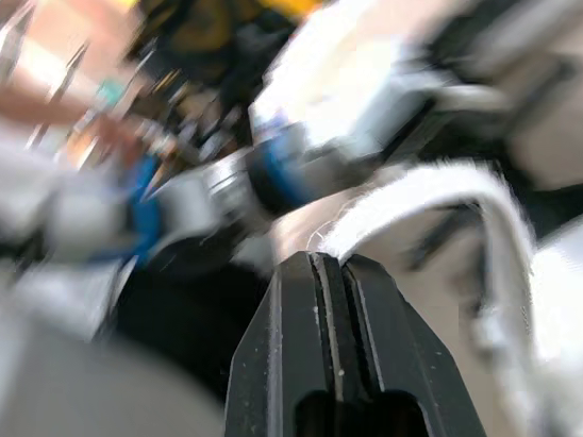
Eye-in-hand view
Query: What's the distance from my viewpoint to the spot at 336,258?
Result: Around 8.0 centimeters
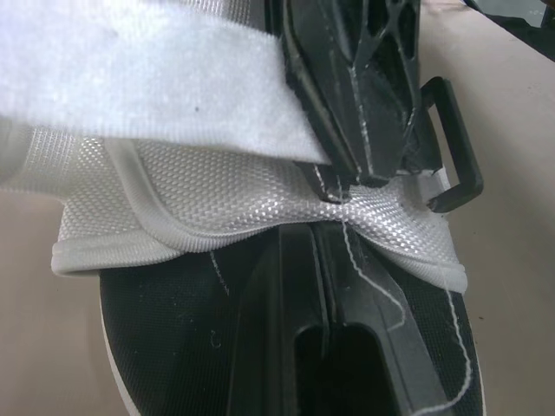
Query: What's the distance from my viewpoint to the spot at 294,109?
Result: Around 5.8 centimeters
